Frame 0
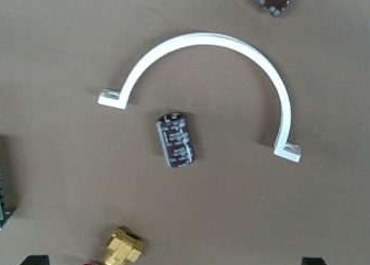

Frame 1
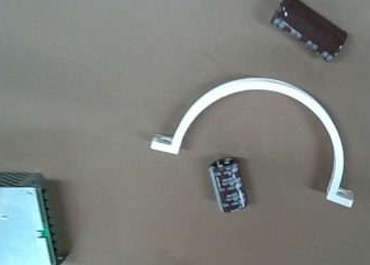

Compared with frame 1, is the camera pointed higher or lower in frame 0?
lower
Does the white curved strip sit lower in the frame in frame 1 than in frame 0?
yes
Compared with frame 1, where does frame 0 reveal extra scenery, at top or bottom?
bottom
